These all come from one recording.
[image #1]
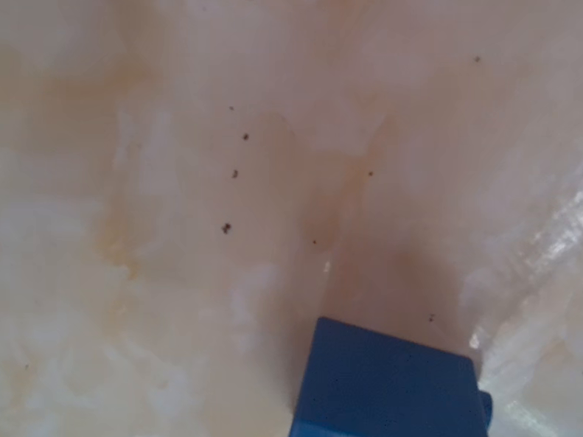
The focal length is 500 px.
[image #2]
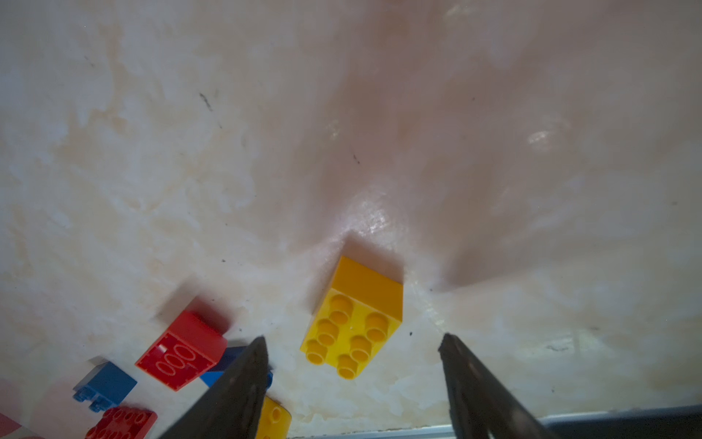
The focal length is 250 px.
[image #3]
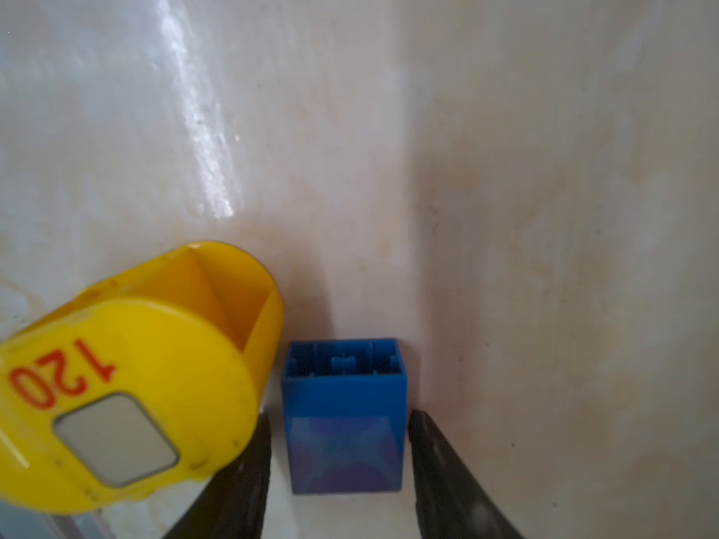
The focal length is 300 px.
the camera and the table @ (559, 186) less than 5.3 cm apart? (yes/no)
No
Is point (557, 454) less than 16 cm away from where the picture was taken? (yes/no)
Yes
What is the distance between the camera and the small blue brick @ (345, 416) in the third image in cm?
Roughly 7.9 cm
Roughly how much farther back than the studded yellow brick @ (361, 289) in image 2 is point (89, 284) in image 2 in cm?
Roughly 6.6 cm
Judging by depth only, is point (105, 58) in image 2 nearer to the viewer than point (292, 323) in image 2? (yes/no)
Yes
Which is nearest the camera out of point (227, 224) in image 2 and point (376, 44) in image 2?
Point (376, 44) in image 2
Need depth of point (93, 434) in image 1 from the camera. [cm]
Roughly 14.6 cm
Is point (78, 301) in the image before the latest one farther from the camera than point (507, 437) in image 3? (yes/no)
Yes
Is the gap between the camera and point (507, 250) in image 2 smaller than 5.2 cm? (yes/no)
No
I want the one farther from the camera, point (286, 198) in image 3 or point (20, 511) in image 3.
Point (20, 511) in image 3
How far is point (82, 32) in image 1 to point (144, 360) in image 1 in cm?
Roughly 7.4 cm
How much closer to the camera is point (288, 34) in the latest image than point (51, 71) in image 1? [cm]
4.7 cm
